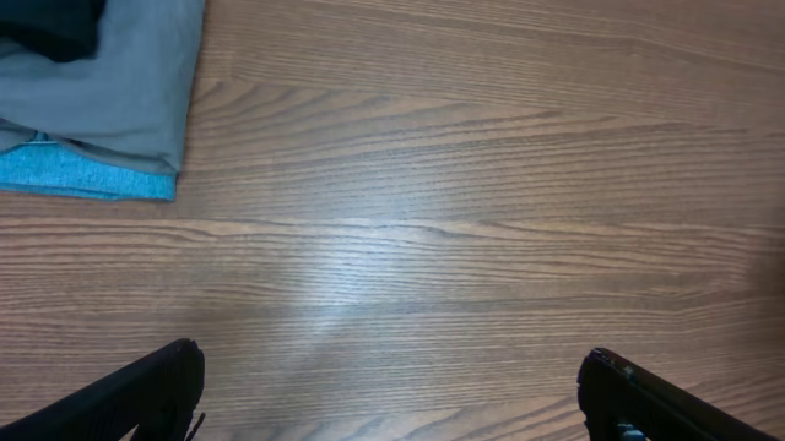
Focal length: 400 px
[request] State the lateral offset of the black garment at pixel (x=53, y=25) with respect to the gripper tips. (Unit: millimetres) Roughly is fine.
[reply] 197 millimetres to the left
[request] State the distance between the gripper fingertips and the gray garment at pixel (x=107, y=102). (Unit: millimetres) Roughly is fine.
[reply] 272 millimetres
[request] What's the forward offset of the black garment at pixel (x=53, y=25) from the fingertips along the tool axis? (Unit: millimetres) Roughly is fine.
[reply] 184 millimetres
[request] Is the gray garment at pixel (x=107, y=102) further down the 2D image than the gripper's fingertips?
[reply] no
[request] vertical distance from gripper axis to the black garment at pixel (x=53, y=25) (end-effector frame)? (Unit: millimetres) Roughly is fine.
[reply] 74 millimetres up
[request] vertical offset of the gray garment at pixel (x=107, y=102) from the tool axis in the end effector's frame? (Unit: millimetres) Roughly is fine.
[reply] 29 millimetres up
